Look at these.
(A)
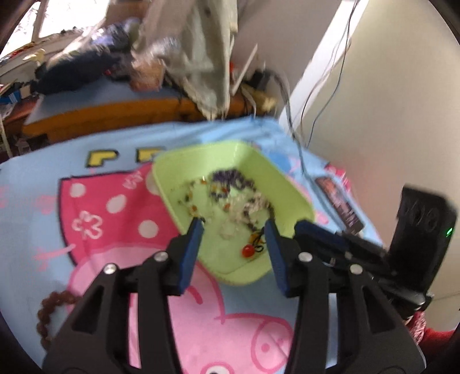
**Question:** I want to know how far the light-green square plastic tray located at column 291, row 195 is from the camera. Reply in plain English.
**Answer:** Relative to the camera, the light-green square plastic tray located at column 291, row 195 sits at a depth of 9.8 inches.

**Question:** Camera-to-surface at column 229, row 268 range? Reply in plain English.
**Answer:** The estimated depth of the surface at column 229, row 268 from the camera is 7.2 inches.

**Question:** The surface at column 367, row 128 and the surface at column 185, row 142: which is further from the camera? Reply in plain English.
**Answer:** Looking at the surface at column 367, row 128 and the surface at column 185, row 142, the one further back is the surface at column 367, row 128.

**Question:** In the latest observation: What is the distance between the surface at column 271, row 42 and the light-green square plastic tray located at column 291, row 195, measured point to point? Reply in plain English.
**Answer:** Going straight from the surface at column 271, row 42 to the light-green square plastic tray located at column 291, row 195 covers 20.7 inches.

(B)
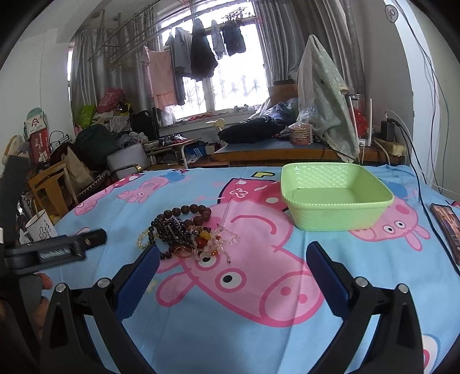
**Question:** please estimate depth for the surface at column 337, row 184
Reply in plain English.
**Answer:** The distance between the lens and the surface at column 337, row 184 is 12.3 inches.

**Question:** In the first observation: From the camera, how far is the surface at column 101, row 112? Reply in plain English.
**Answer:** From the lens, the surface at column 101, row 112 is about 10.1 inches away.

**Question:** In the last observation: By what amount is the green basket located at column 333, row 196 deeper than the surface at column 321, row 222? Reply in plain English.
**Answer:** Depth-wise, the green basket located at column 333, row 196 exceeds the surface at column 321, row 222 by 3.3 inches.

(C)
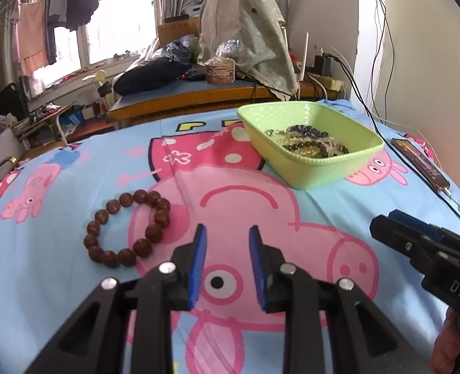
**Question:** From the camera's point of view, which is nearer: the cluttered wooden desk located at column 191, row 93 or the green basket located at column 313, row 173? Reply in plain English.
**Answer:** Weighing the cluttered wooden desk located at column 191, row 93 against the green basket located at column 313, row 173 for camera distance, the nearer is the green basket.

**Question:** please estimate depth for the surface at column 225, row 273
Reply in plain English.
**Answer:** The distance between the lens and the surface at column 225, row 273 is 5.6 inches.

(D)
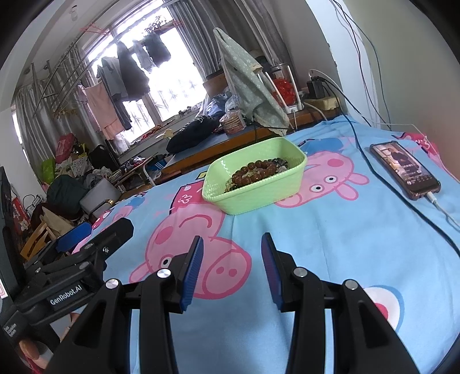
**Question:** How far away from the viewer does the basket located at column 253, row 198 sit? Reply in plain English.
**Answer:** The basket located at column 253, row 198 lies at roughly 10.1 inches from the camera.

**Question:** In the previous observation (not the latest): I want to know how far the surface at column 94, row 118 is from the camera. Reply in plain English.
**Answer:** Looking through the camera, the surface at column 94, row 118 is about 56.2 inches away.

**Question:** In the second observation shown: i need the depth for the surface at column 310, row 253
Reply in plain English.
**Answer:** The distance between the lens and the surface at column 310, row 253 is 3.9 inches.

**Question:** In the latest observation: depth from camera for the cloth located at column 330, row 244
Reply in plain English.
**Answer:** The distance between the lens and the cloth located at column 330, row 244 is 6.7 inches.

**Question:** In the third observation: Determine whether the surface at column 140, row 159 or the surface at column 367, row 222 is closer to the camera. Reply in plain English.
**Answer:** Of the surface at column 140, row 159 and the surface at column 367, row 222, the shallower in depth is the surface at column 367, row 222.

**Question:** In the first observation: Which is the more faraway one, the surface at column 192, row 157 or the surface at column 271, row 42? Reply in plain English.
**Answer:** Out of the surface at column 192, row 157 and the surface at column 271, row 42, the one further from the camera is the surface at column 271, row 42.

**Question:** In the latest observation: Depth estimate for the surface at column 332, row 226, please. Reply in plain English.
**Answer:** The camera depth at the surface at column 332, row 226 is 7.4 inches.

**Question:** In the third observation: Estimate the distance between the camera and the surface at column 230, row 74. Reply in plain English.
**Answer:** The z-distance from the camera to the surface at column 230, row 74 is 18.0 inches.

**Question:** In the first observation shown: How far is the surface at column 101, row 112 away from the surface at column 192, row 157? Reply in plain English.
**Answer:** The real-world distance between the surface at column 101, row 112 and the surface at column 192, row 157 is approximately 9.1 inches.

